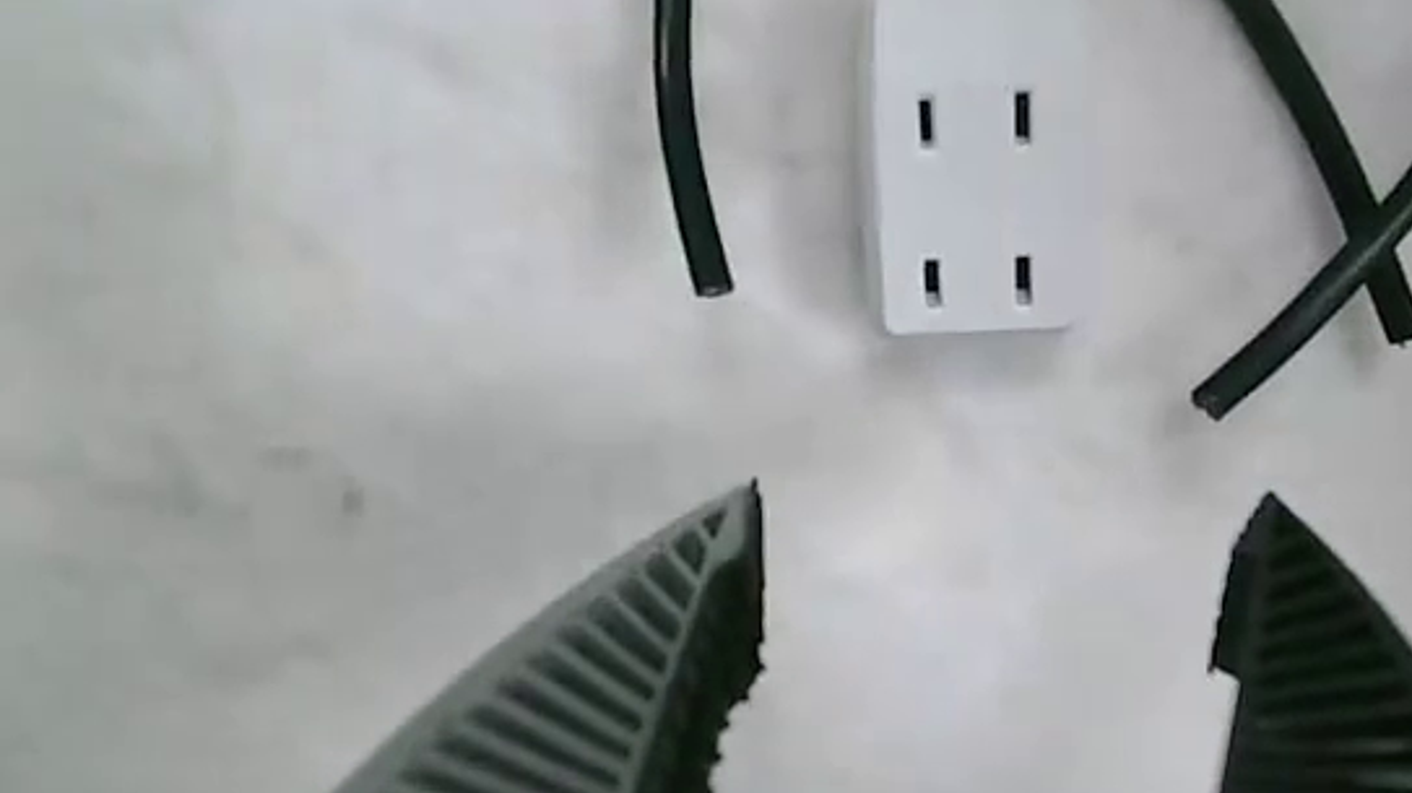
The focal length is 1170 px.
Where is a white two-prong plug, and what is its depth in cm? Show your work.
Pixel: (979, 245)
Edge pixels: (868, 117), (1081, 109)
Size in the image = sqrt((1081 - 868)^2 + (117 - 109)^2) = 213 px
Actual size: about 3.0 cm
Distance = focal length * actual size / size in the image = 1170 * 3.0 / 213 = 16.5 cm
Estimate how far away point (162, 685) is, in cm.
20.9
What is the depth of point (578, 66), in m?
0.170
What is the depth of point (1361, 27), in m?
0.162
